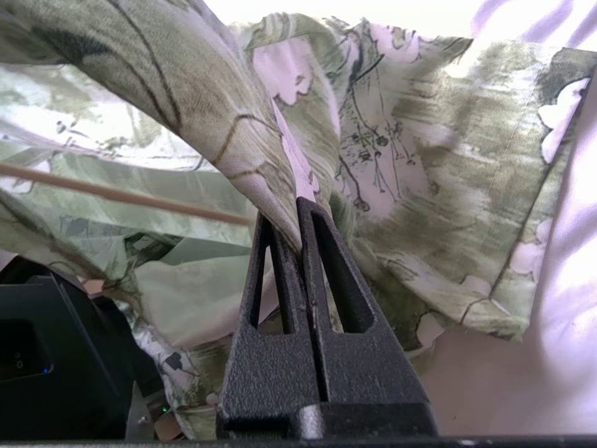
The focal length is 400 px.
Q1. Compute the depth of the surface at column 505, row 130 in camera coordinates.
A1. Roughly 0.248 metres.

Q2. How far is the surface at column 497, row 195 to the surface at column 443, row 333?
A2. The distance is about 0.090 metres.

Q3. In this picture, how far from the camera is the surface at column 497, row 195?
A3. 0.249 metres or so.

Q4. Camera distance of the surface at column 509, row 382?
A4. Its depth is about 0.245 metres.

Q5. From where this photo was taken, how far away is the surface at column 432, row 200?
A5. Looks like 0.262 metres.

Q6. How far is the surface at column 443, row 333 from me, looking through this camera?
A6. I'd estimate 0.256 metres.

